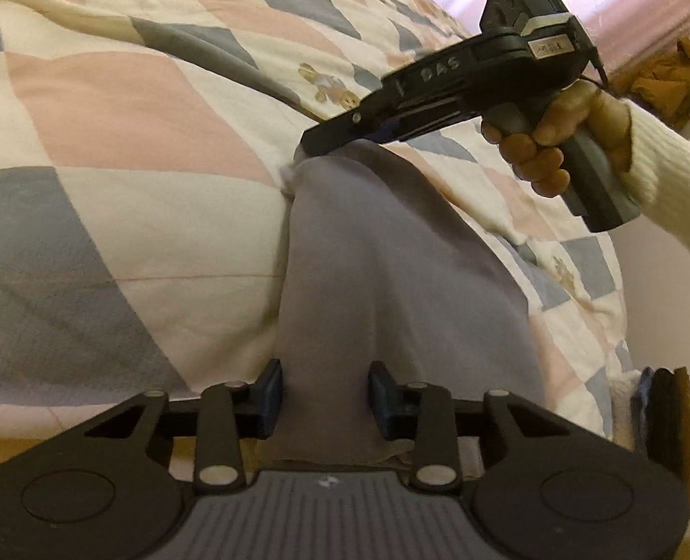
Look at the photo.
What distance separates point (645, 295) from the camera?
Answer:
~1326 mm.
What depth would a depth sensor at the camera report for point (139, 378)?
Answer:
~129 mm.
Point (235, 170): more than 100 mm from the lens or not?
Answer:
Yes.
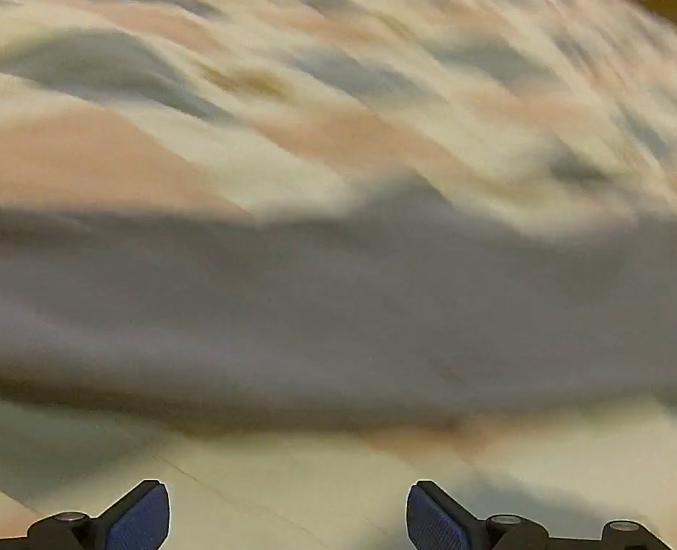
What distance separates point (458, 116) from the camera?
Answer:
~577 mm.
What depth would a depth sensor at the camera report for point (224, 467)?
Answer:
~244 mm.
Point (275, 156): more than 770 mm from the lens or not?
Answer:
No.
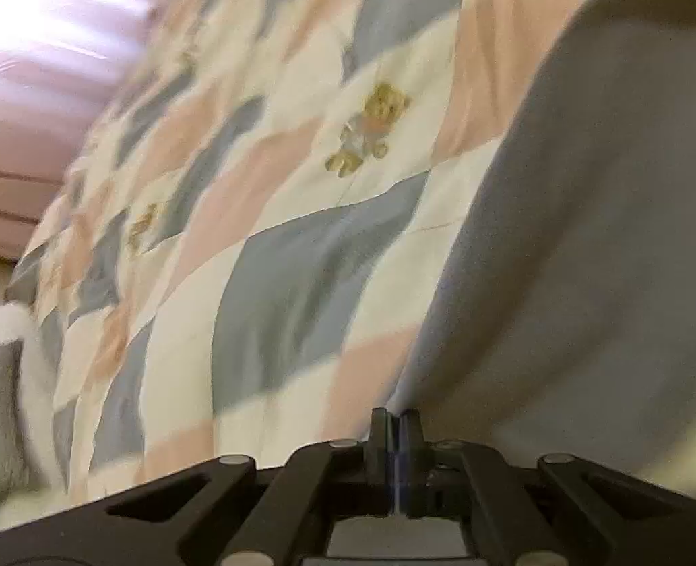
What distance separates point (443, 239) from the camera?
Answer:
~265 mm.
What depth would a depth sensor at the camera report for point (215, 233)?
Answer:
~395 mm.
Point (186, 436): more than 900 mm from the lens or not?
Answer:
No.
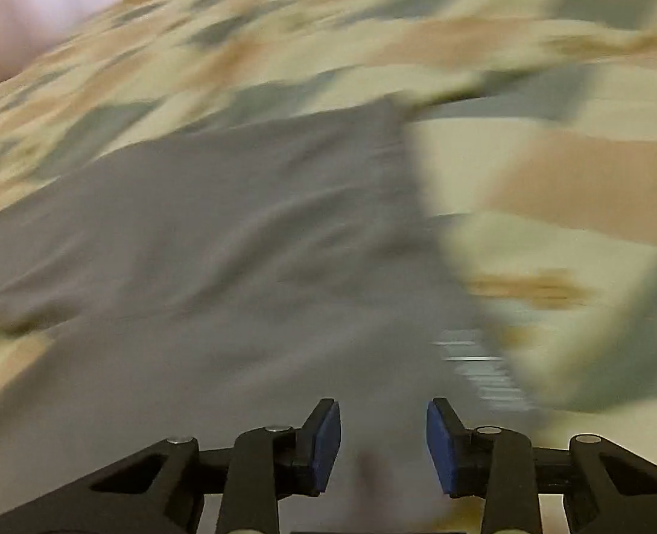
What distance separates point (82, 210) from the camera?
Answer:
~390 mm.
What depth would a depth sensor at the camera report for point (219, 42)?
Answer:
~561 mm.
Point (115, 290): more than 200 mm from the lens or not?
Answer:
Yes.
